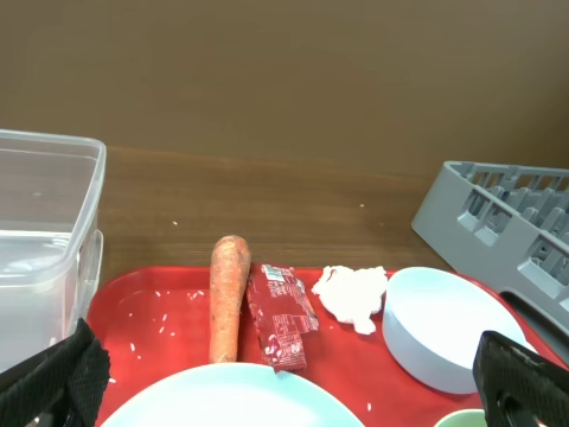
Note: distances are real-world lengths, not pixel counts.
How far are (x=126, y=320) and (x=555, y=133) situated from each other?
33.55 inches

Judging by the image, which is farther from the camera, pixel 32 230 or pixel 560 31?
pixel 560 31

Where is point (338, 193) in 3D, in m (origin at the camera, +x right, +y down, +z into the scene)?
(0.082, -0.030, 0.587)

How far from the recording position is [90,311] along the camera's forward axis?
28.8 centimetres

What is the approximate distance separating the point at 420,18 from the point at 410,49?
0.04m

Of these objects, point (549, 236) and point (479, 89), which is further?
point (479, 89)

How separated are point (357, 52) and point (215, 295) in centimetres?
44.0

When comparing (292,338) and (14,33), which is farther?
(14,33)

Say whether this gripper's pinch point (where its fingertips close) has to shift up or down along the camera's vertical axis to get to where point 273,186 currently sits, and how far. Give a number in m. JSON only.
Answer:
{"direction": "up", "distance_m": 0.073}

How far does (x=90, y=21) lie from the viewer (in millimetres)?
470

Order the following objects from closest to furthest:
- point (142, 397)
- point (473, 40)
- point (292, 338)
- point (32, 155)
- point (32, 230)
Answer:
point (142, 397) → point (292, 338) → point (32, 155) → point (32, 230) → point (473, 40)

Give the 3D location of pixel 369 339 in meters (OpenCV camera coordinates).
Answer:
(0.075, 0.112, 0.338)

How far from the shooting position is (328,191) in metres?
0.59

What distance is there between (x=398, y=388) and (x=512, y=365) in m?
0.25

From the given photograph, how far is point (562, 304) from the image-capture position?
35.6 centimetres

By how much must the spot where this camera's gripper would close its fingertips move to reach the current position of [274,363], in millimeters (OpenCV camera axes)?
(-8, 70, 171)

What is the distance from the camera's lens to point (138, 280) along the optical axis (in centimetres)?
32.9

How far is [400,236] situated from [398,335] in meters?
0.23

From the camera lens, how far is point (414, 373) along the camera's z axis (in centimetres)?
30.4

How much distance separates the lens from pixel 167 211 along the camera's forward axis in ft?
1.47

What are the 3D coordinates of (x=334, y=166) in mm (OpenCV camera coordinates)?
(88, -82, 674)

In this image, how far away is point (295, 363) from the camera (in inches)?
10.49

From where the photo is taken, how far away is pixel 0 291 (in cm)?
18.6

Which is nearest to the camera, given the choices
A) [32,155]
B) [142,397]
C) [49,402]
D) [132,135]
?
[49,402]

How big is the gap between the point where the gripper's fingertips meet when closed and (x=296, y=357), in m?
0.19

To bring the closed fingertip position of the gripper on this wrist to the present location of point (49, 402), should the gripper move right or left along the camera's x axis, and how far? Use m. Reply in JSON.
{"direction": "left", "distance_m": 0.047}

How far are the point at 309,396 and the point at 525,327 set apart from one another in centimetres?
26.1
